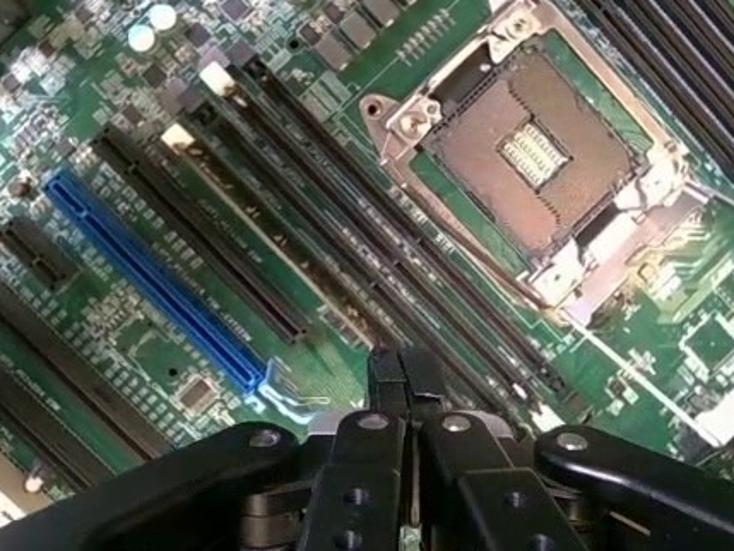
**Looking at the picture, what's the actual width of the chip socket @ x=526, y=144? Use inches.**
Around 2.3 in, I'd say.

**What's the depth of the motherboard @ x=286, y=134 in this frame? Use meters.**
Somewhere near 0.215 m.

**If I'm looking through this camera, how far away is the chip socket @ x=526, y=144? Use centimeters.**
Around 22.2 cm.

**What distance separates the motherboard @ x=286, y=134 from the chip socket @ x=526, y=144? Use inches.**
3.1 in

